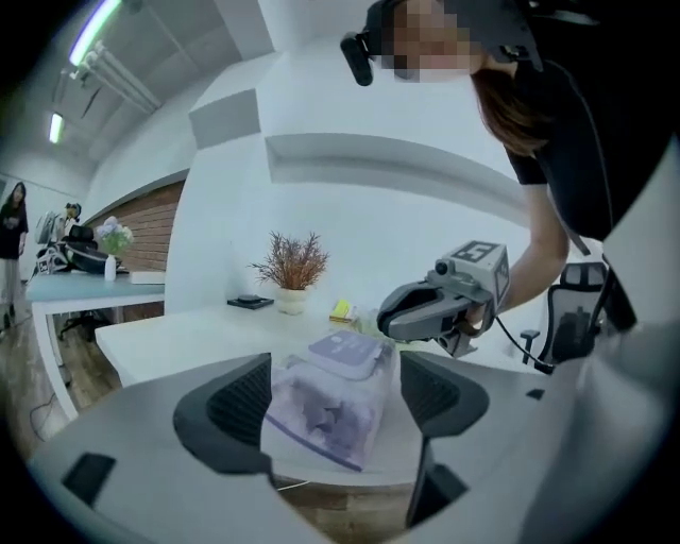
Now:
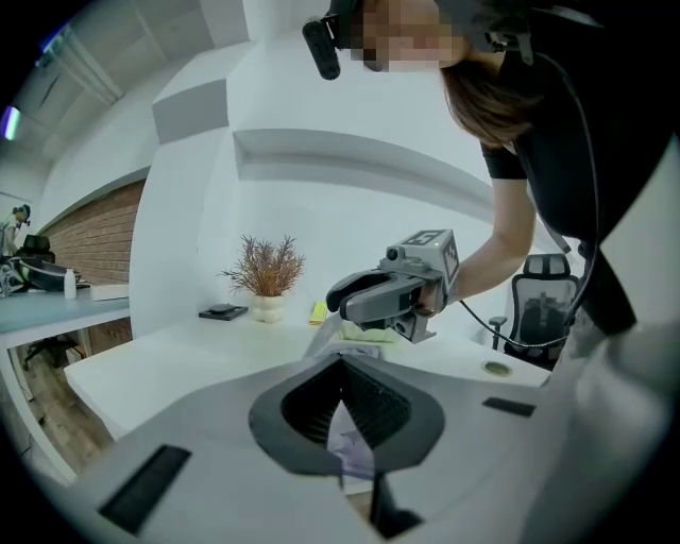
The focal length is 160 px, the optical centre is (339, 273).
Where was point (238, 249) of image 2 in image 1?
[267, 243]
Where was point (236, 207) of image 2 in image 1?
[268, 207]
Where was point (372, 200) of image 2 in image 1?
[400, 201]
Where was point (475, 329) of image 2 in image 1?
[506, 343]
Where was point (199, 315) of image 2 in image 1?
[227, 302]
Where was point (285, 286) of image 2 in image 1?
[308, 281]
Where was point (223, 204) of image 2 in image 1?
[256, 203]
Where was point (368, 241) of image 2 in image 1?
[394, 242]
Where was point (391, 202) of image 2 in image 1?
[419, 203]
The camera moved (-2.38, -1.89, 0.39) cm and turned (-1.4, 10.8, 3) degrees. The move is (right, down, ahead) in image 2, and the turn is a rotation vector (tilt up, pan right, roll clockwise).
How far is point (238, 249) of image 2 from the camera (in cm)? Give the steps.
In image 1: (267, 243)
Lens distortion: too large to triangulate
Depth ≈ 61.2 cm
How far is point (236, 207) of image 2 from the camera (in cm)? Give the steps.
In image 1: (268, 207)
Lens distortion: too large to triangulate
Depth ≈ 60.2 cm
